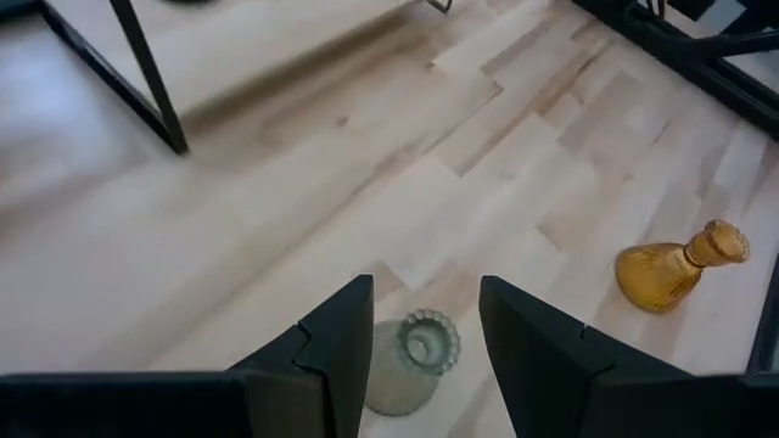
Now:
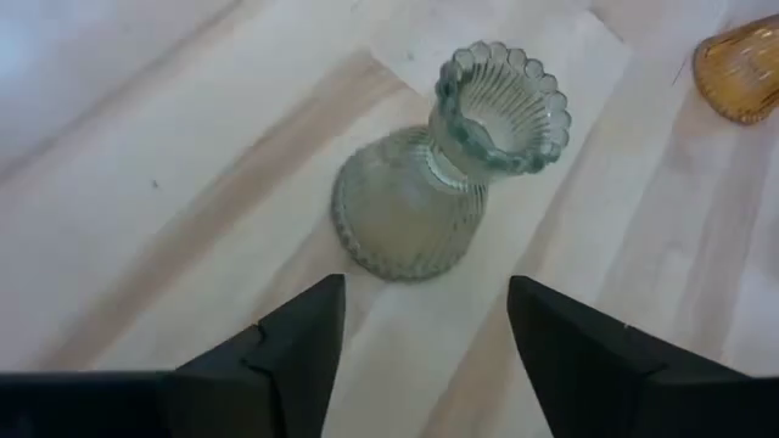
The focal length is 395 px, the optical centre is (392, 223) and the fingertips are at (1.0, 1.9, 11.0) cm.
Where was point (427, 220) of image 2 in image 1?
[404, 381]
